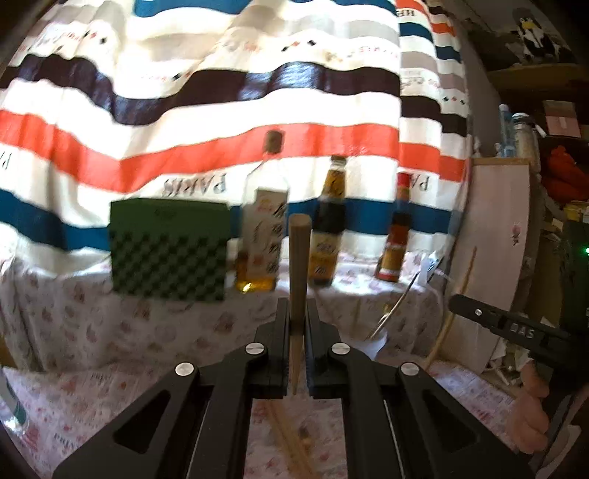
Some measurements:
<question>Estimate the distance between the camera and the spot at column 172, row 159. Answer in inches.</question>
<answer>12.5 inches.</answer>
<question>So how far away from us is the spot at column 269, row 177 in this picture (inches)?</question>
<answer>Maybe 12.9 inches.</answer>
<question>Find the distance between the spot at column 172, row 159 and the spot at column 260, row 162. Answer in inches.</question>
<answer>I'd say 5.9 inches.</answer>
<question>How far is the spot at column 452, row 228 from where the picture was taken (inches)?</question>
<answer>Somewhere near 18.0 inches.</answer>
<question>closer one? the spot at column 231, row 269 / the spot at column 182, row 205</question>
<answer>Closer: the spot at column 182, row 205</answer>
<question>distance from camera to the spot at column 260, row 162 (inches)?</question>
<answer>Roughly 13.8 inches from the viewpoint.</answer>
